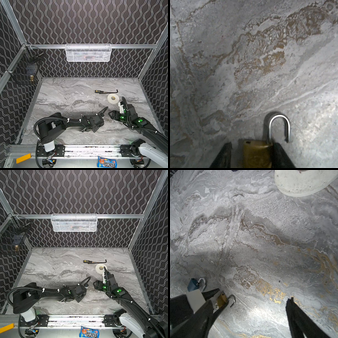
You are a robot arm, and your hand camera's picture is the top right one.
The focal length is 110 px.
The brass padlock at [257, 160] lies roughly 0.007 metres from the fingertips.
